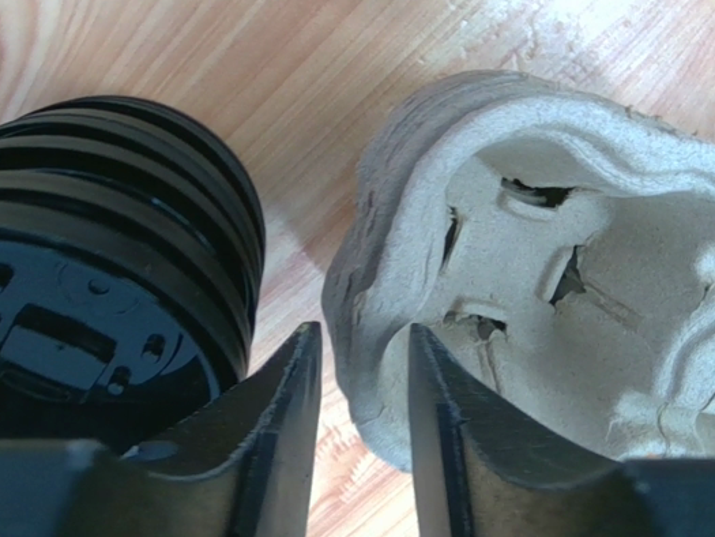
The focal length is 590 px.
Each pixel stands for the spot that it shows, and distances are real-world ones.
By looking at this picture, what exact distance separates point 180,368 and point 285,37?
0.379 feet

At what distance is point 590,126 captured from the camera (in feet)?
0.42

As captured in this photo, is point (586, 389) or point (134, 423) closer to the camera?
point (134, 423)

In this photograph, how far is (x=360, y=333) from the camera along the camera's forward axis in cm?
13.8

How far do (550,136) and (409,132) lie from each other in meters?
0.03

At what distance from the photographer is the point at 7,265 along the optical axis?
0.13 metres

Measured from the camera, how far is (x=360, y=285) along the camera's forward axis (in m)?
0.14

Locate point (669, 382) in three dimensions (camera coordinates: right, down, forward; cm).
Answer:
(8.7, 3.2, 16.1)

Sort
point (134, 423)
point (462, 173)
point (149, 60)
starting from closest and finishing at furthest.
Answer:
point (134, 423) < point (462, 173) < point (149, 60)

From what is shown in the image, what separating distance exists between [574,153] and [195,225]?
91 millimetres

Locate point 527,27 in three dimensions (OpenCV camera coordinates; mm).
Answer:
(59, -83, 201)

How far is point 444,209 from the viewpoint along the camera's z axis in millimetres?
132

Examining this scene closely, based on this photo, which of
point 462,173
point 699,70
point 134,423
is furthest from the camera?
point 699,70

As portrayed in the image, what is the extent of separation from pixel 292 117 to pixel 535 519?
0.584ft

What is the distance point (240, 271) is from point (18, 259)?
0.168 ft

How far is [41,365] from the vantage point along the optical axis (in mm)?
142

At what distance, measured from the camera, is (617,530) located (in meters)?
0.03

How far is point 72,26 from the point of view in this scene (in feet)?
0.61

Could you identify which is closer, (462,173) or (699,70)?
(462,173)

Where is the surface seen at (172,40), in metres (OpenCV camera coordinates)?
(-0.060, -0.074, 0.190)

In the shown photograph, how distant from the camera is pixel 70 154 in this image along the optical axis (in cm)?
13.7

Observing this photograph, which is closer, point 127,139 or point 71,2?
point 127,139

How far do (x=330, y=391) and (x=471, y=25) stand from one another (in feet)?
0.51
